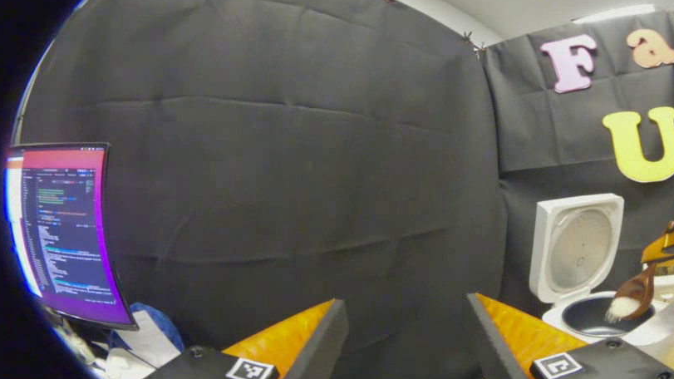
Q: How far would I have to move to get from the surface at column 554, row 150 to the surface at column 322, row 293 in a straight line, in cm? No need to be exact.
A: approximately 106 cm
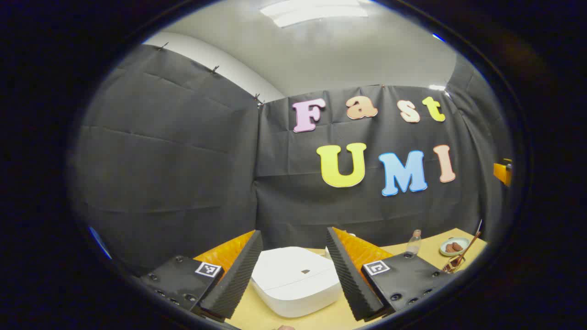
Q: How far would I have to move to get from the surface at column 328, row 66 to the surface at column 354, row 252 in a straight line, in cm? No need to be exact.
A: approximately 285 cm
